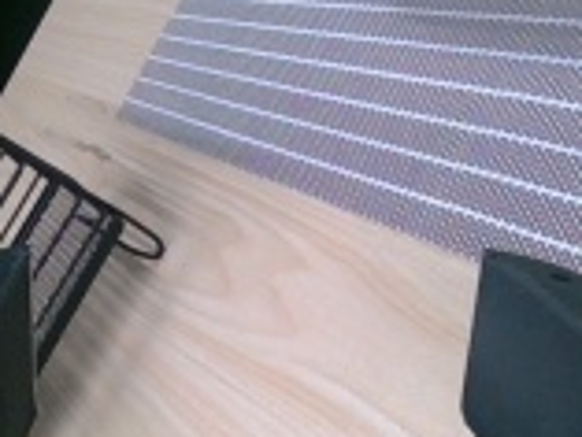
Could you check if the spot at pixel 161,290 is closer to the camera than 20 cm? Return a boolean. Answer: false
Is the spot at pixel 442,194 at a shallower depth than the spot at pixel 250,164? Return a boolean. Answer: true
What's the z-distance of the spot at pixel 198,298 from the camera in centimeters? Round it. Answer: 31
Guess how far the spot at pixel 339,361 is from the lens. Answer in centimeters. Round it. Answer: 25
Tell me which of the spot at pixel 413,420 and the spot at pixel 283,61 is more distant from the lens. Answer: spot at pixel 283,61
